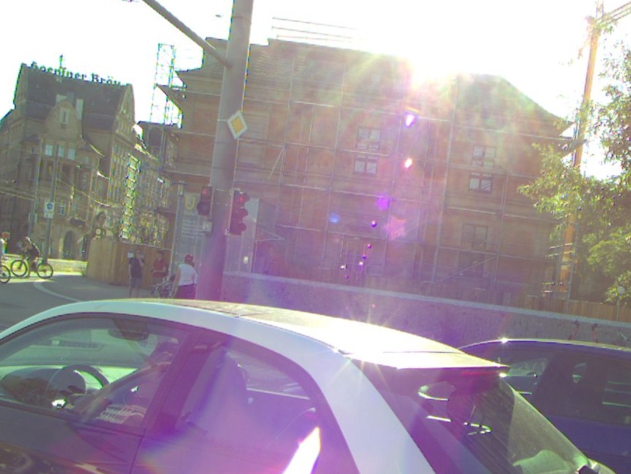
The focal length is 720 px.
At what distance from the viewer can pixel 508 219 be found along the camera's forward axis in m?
37.9

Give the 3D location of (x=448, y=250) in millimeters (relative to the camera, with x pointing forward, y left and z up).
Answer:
(37118, -6925, -656)

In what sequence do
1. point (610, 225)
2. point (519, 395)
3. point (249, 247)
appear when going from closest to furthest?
1. point (519, 395)
2. point (610, 225)
3. point (249, 247)

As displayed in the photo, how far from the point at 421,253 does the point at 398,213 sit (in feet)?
7.80

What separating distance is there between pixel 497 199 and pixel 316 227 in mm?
9601

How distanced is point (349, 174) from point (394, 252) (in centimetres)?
450

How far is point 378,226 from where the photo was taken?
37.1m

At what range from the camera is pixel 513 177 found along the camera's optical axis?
122 ft

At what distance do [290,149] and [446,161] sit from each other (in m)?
8.21

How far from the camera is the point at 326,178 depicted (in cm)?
3665

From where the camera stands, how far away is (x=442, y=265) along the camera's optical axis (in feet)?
125

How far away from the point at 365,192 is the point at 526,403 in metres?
34.3

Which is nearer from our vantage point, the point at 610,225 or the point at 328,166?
the point at 610,225

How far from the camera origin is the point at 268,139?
38895 mm

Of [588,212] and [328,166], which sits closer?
[588,212]

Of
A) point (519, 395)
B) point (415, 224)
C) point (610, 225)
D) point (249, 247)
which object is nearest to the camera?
point (519, 395)

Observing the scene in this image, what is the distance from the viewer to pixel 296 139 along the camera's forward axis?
3881 centimetres

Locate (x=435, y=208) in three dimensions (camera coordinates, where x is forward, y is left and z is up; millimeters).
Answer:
(37801, -6334, 1406)

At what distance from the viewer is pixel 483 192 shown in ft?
126

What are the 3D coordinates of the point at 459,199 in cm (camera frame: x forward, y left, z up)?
(3803, -762, 186)

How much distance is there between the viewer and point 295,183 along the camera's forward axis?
38.3 m

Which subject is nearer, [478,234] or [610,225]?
[610,225]

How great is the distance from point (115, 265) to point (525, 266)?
20.8 meters
